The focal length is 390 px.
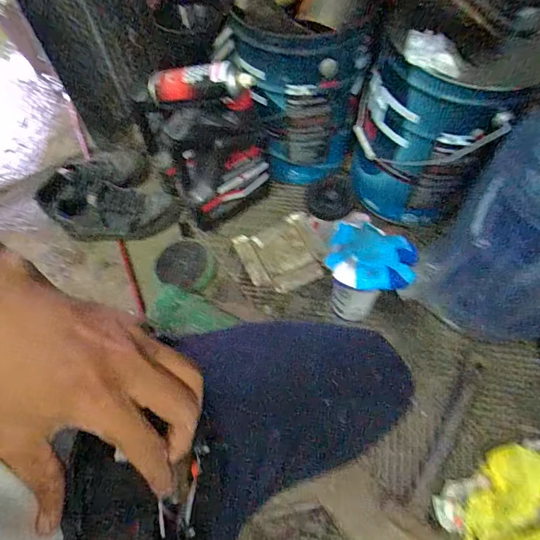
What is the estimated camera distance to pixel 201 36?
32.37 inches

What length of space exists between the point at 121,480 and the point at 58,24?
0.900 metres

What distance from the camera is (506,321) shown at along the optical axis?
0.673 meters

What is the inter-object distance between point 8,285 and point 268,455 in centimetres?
32.3

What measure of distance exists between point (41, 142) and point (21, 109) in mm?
180

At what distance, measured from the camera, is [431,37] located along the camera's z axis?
63.1 centimetres

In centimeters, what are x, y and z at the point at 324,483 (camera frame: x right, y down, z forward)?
(9.5, 37.1, 68.5)

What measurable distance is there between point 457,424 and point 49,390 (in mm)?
712

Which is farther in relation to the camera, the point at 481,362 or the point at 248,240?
the point at 248,240

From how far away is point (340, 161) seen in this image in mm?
926

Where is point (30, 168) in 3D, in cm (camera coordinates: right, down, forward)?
(-67.0, -28.5, 110.4)

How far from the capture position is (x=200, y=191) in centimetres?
85.2

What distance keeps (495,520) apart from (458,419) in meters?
0.156

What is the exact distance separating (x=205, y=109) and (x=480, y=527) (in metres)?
0.838

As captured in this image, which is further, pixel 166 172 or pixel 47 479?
pixel 166 172

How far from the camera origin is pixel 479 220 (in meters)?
0.588

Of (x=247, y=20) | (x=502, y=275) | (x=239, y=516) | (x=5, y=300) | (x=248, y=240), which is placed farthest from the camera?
(x=248, y=240)

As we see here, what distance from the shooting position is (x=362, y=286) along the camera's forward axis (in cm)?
62.2

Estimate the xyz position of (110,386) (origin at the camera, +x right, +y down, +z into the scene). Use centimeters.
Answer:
(-8.7, 6.4, 21.6)

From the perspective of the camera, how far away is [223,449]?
430 mm

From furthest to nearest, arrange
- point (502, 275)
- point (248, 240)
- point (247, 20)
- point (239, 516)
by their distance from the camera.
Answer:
1. point (248, 240)
2. point (247, 20)
3. point (502, 275)
4. point (239, 516)

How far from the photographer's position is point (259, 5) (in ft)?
2.160
